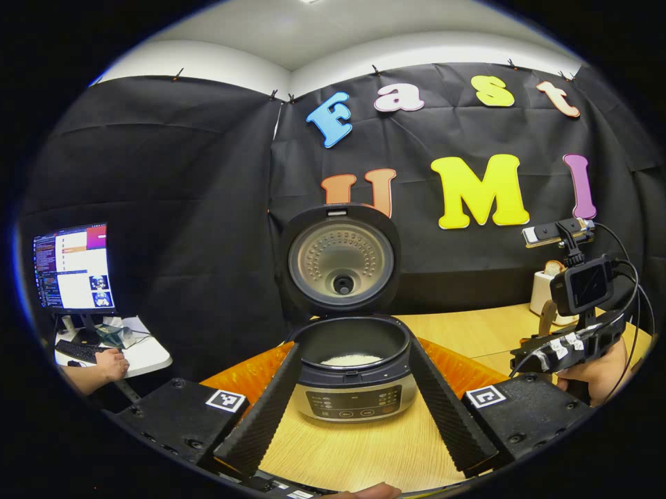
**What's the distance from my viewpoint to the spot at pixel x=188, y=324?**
735 mm.

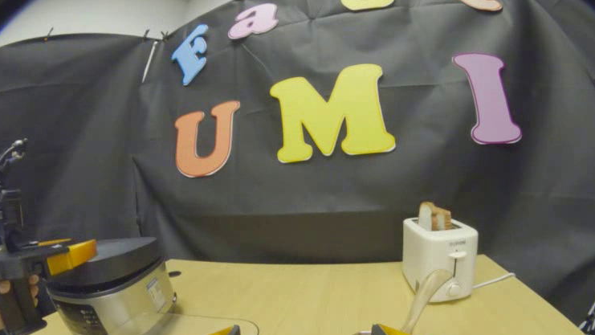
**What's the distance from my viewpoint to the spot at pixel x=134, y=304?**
319 mm.

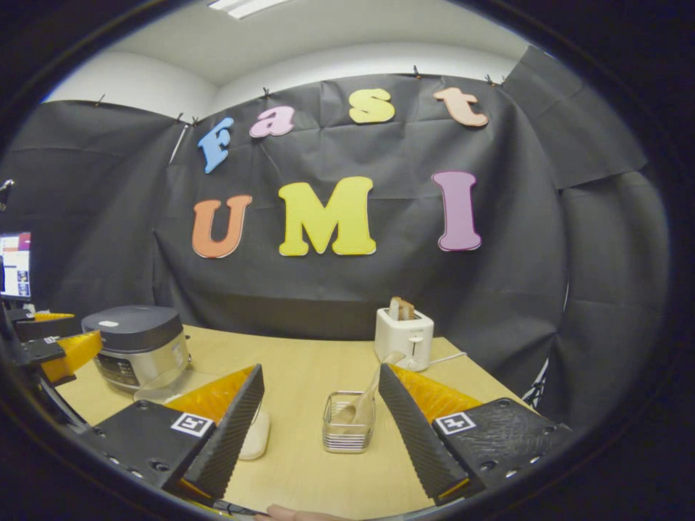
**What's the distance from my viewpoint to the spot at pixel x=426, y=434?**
59 mm.

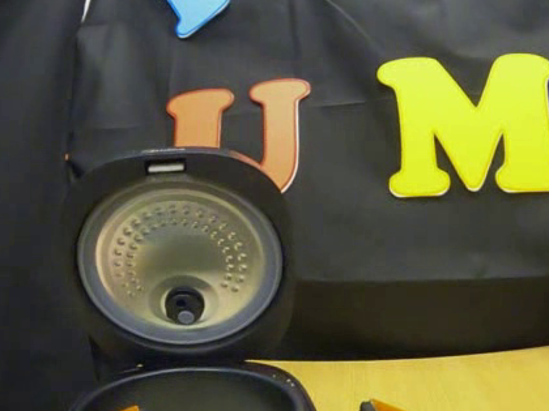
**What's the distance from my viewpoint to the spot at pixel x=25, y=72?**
838 mm.

